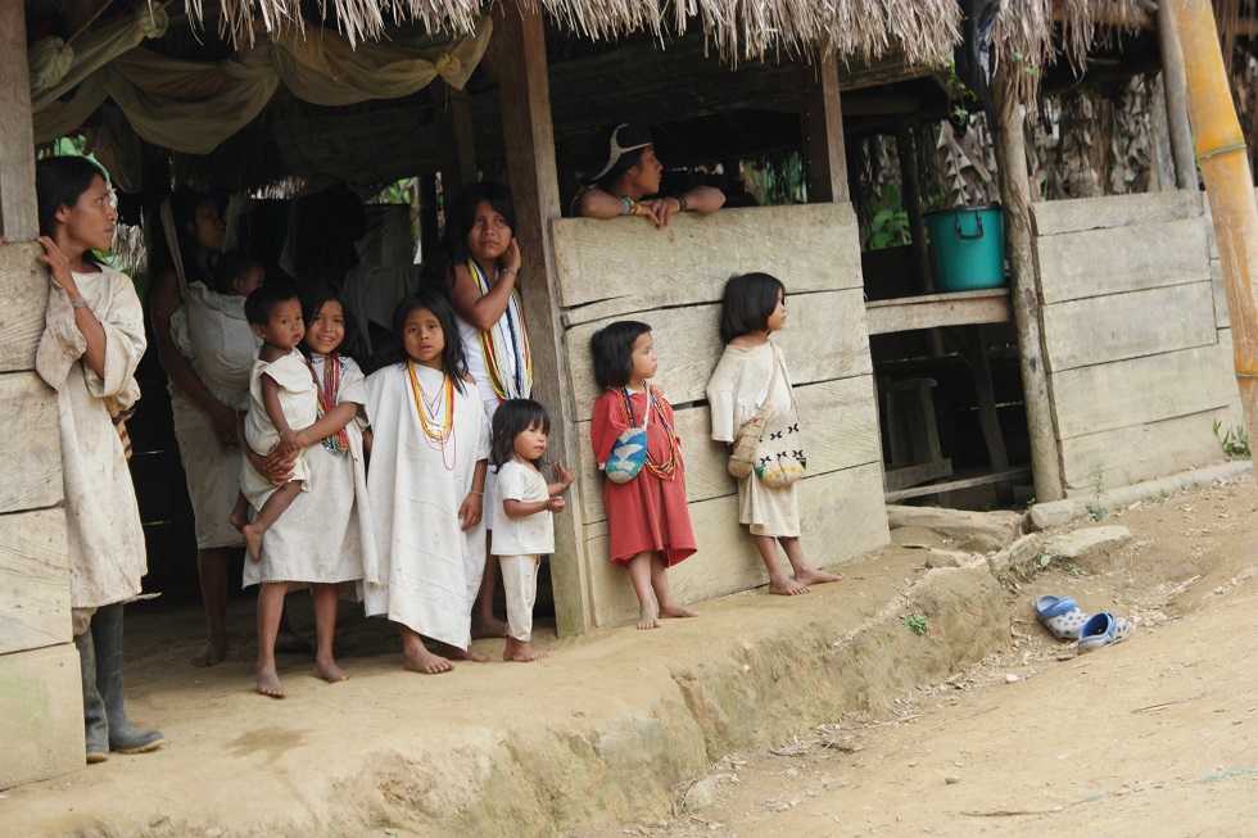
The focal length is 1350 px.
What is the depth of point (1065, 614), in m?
5.95
